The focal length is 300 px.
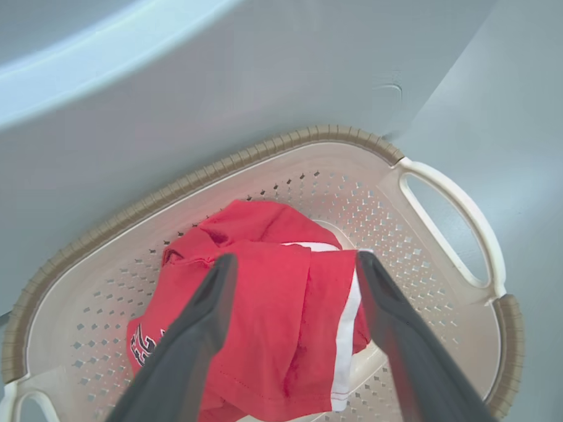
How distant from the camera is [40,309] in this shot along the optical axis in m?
0.183

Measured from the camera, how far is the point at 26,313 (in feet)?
0.562

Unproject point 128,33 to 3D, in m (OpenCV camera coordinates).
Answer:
(-0.064, -0.074, 0.130)

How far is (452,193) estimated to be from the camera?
0.564 feet

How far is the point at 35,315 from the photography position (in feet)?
0.577

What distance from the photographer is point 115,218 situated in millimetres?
191

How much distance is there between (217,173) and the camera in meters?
0.203

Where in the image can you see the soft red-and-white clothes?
[250,230]

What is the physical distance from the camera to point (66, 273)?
0.185 metres

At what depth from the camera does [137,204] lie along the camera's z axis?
0.637ft

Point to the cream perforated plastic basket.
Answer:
[268, 147]
